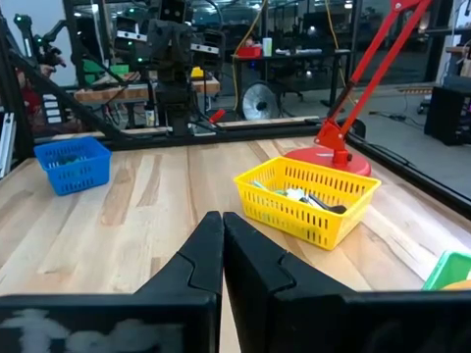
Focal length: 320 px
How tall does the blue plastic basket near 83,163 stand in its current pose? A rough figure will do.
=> 50 mm.
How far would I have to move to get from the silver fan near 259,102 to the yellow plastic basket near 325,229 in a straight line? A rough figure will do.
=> 3283 mm.
